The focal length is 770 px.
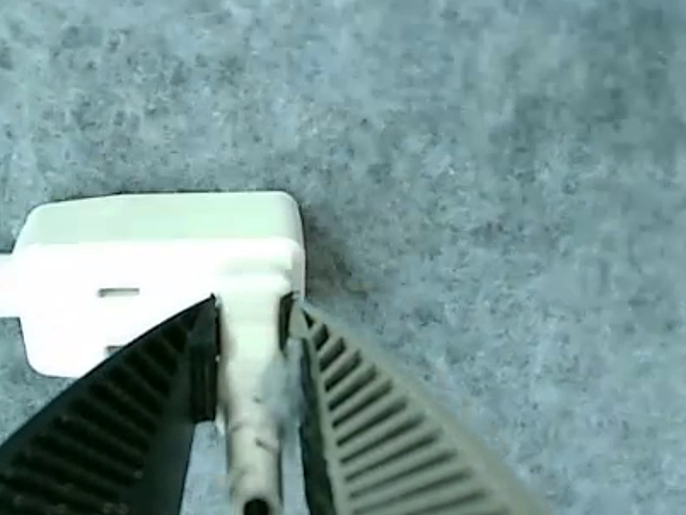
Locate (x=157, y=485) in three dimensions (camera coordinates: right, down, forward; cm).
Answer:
(-2.3, 2.8, 9.5)

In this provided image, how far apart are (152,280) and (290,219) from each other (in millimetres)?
26

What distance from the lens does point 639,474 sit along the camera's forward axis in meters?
0.19

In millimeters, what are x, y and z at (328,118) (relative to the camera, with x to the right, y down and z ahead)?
(-2, -24, 134)

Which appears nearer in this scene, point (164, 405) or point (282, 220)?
point (164, 405)

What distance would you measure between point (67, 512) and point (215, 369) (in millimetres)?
39

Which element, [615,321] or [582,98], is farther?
[615,321]

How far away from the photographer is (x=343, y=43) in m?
0.13

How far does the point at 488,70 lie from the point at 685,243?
5.5 centimetres

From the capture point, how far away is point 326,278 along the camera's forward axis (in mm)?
151

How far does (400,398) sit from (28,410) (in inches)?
3.57

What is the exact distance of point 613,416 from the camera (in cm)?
17.6

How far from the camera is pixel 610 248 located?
154mm

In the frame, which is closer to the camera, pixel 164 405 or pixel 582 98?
pixel 164 405

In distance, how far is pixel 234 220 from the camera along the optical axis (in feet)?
0.43

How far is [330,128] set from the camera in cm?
13.5

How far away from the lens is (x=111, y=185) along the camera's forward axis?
0.443 feet

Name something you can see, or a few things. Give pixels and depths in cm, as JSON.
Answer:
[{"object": "grey carpet", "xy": [543, 62], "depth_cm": 13.4}, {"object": "white outlet socket", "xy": [152, 263], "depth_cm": 12.7}]
